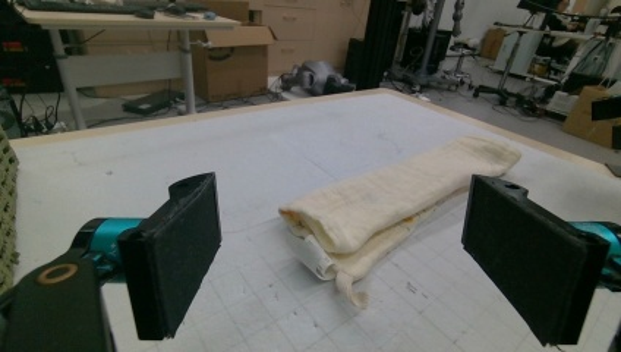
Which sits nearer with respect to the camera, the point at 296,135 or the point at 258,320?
the point at 258,320

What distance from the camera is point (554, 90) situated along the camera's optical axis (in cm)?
313.0

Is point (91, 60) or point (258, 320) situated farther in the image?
point (91, 60)

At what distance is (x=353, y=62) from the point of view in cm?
309.3

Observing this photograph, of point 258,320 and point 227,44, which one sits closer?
point 258,320

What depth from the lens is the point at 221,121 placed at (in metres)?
0.44

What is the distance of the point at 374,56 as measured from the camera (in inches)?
57.12

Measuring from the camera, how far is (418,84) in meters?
3.40

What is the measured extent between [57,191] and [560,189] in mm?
514

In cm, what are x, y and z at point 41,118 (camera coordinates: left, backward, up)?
(158.1, -185.2, 34.1)

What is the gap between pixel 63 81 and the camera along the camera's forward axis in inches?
59.18

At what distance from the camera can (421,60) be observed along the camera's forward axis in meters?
3.51

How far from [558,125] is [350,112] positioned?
318.9cm

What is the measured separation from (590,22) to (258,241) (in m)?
4.38

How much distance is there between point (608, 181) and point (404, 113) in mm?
285

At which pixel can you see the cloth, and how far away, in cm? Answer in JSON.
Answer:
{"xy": [396, 201], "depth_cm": 27.1}

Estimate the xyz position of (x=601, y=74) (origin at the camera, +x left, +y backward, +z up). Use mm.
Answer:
(-2603, -2832, 914)

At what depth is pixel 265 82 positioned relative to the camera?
261.9 cm
